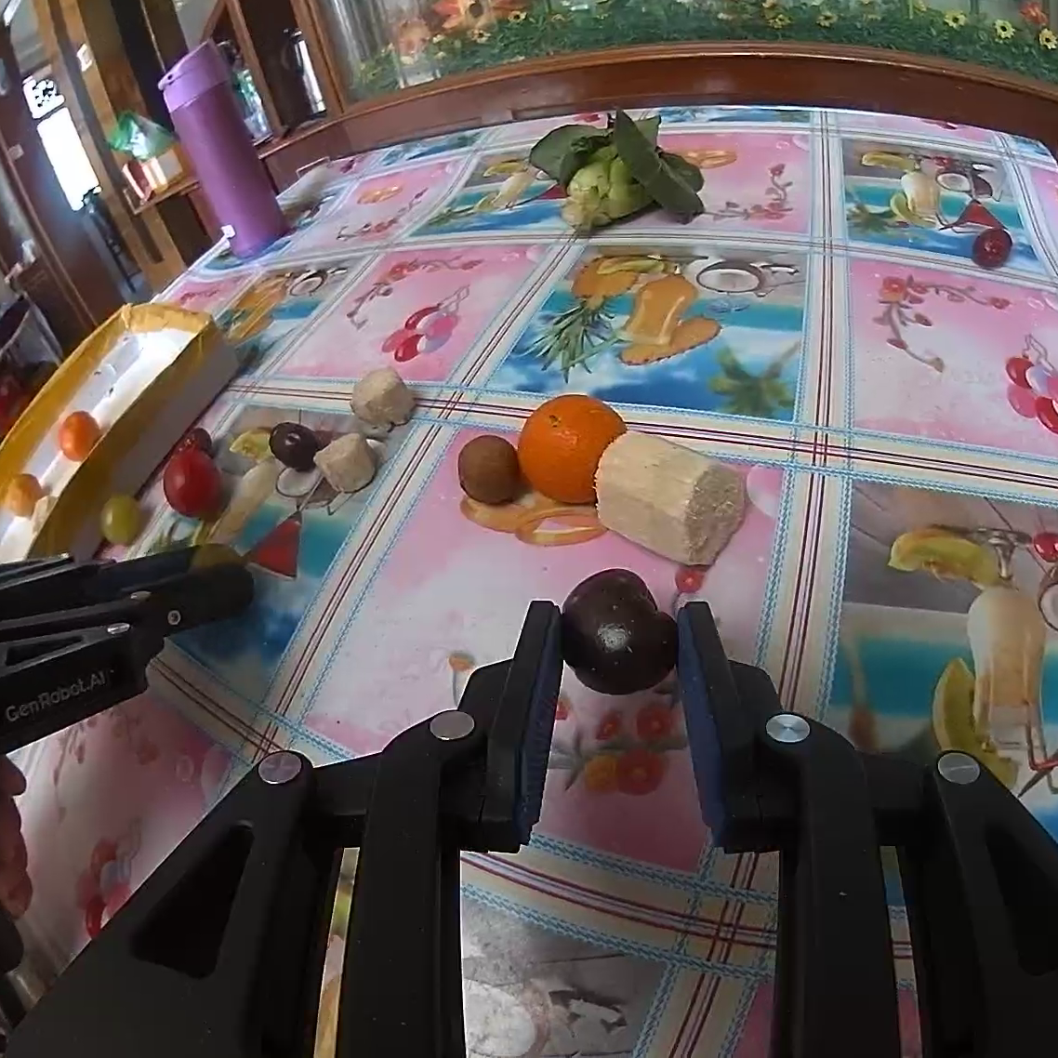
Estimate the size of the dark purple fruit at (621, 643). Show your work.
Physical size ~ 2.8 cm
Edges: (576, 585), (654, 686)
Size in pixels = sqrt((654 - 576)**2 + (686 - 585)**2) = 128 px
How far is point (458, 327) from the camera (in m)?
0.267
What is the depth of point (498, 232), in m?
0.338
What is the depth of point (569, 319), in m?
0.255
